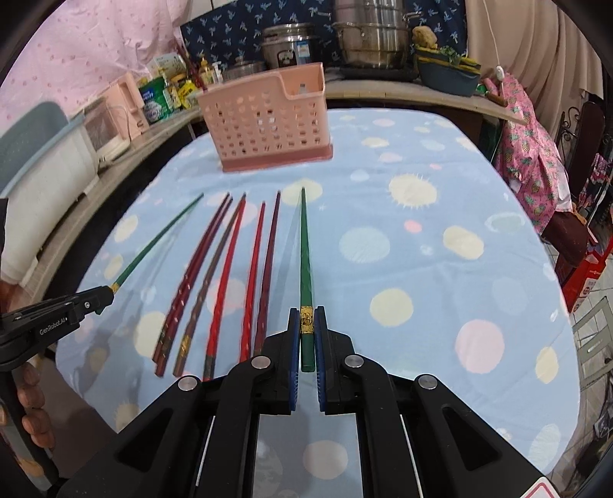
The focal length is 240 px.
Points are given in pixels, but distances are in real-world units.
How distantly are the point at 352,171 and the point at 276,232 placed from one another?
14.1cm

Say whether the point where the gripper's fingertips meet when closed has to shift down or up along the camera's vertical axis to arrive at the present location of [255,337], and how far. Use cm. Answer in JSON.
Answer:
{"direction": "down", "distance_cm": 2.8}

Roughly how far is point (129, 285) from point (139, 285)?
0.02m

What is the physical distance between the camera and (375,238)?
228 mm

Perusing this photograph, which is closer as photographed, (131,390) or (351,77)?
(131,390)

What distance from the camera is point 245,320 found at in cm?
19.1

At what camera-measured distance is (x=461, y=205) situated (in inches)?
9.32

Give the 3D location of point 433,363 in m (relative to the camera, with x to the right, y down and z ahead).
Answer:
(0.092, 0.078, 0.144)

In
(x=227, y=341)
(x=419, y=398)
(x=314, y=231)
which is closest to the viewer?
(x=419, y=398)

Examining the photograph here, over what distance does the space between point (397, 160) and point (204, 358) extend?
1.129 ft

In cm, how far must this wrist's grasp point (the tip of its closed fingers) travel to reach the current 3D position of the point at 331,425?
7.8

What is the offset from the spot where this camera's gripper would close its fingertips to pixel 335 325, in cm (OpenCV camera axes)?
(2.0, 1.6, 5.0)

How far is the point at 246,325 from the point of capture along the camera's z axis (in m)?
0.19

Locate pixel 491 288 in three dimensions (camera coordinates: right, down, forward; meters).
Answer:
(0.167, 0.028, 0.168)

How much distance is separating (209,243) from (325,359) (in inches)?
8.91

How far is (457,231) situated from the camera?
8.44 inches

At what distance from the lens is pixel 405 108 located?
1.811ft

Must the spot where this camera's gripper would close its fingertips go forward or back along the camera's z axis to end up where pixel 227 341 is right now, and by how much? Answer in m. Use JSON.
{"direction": "forward", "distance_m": 0.054}

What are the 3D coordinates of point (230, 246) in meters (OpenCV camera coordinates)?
(-0.084, -0.011, 0.248)

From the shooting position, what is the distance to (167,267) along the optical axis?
0.820 feet

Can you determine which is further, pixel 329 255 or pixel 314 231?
pixel 314 231

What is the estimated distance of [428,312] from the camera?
0.556 feet

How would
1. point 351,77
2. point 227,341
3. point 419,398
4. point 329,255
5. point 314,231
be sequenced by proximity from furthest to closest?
point 351,77 > point 314,231 > point 329,255 > point 227,341 > point 419,398

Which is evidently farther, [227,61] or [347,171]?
[227,61]

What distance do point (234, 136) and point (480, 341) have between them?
0.39 m

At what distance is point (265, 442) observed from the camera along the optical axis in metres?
0.13

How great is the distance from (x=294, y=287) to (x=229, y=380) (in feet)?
0.48
